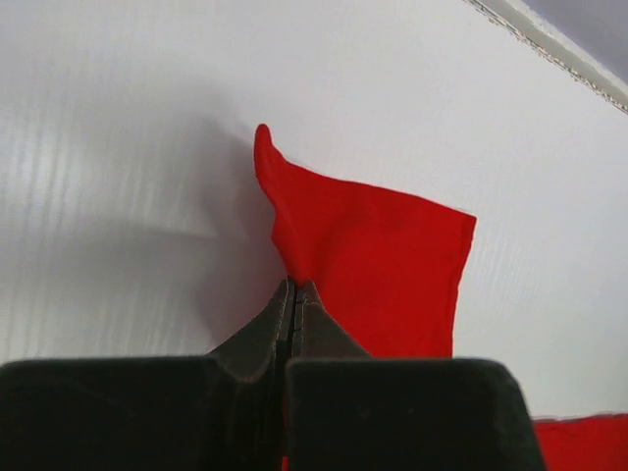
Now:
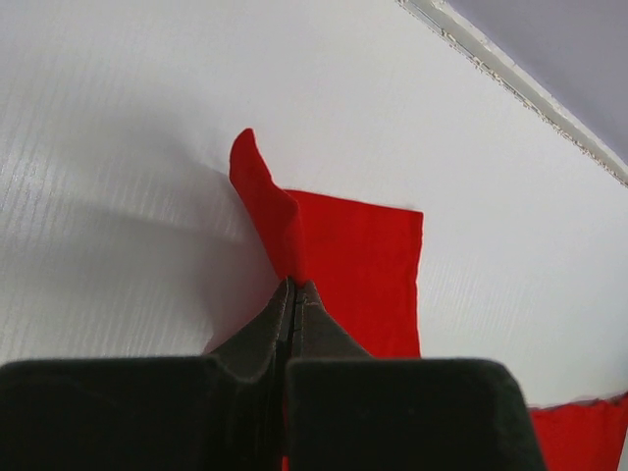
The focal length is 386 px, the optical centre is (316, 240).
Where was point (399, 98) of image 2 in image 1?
[305, 13]
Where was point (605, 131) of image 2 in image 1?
[603, 49]
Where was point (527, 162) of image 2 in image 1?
[497, 92]
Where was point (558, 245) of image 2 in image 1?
[547, 194]
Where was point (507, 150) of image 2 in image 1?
[468, 78]
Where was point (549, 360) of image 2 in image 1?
[542, 329]
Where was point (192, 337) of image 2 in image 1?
[47, 326]
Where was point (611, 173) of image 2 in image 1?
[614, 103]
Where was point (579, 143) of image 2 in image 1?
[568, 67]
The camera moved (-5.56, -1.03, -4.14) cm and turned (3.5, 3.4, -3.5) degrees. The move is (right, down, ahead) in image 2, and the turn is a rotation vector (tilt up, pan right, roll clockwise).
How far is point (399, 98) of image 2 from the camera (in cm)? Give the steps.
Same point in image 1: (305, 13)
Lens distortion: small
With the camera's turn undone = (305, 13) rotated by (-3.5, -3.4, 3.5) degrees = (296, 42)
Disparity in x = 296 − 399 = -103 px
Pixels from centre = 296 − 316 = -20 px
Depth = (focal length × move right − pixels from centre × move ahead) / disparity = (386 × (-5.56) − (-20) × (-4.14)) / (-103) = (-2146.16 − 82.8) / (-103) = -2228.96 / (-103) = 21.6 cm
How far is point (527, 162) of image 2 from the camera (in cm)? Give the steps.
Same point in image 1: (497, 92)
Lens distortion: small
With the camera's turn undone = (497, 92) rotated by (-3.5, -3.4, 3.5) degrees = (474, 132)
Disparity in x = 474 − 527 = -53 px
Pixels from centre = 474 − 316 = 158 px
Depth = (focal length × move right − pixels from centre × move ahead) / disparity = (386 × (-5.56) − 158 × (-4.14)) / (-53) = (-2146.16 − (-654.12)) / (-53) = -1492.04 / (-53) = 28.2 cm
